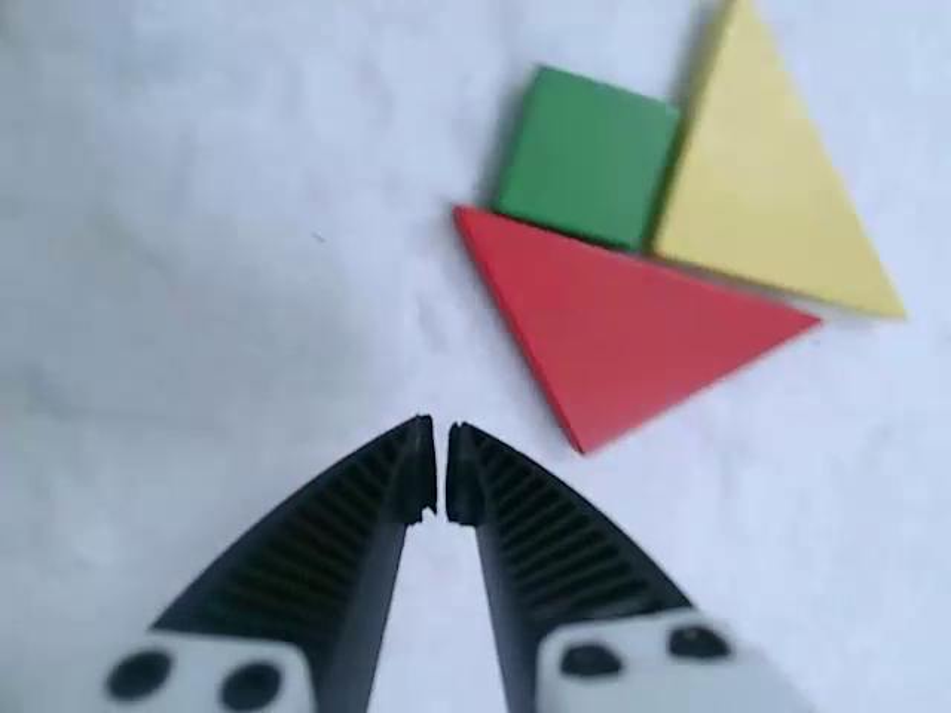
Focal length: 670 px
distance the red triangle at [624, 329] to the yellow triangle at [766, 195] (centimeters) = 4.8
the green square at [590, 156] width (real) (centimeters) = 3.9
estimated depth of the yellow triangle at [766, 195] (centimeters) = 16.3
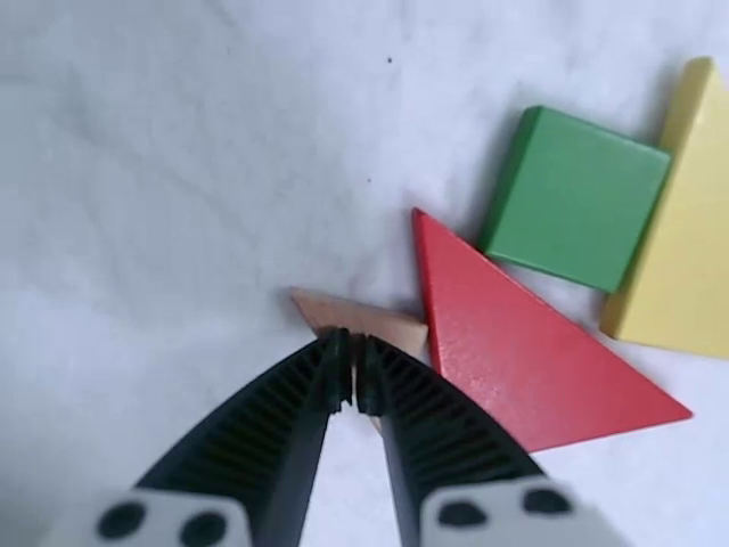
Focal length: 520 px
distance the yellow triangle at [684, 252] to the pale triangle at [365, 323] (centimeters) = 7.7
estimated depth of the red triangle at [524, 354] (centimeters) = 12.8
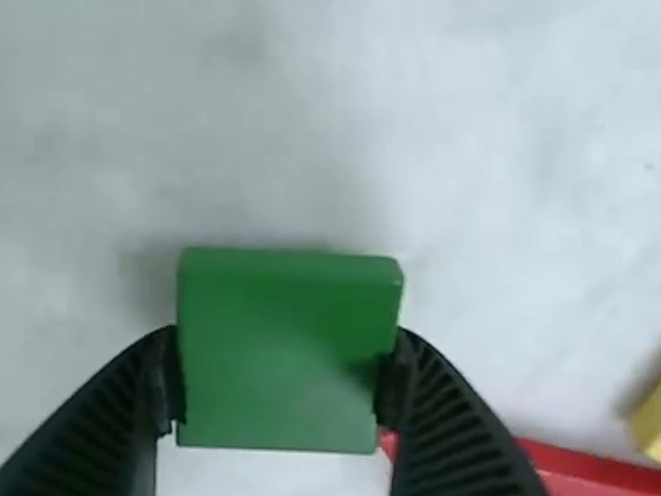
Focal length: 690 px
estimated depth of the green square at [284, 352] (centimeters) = 11.8
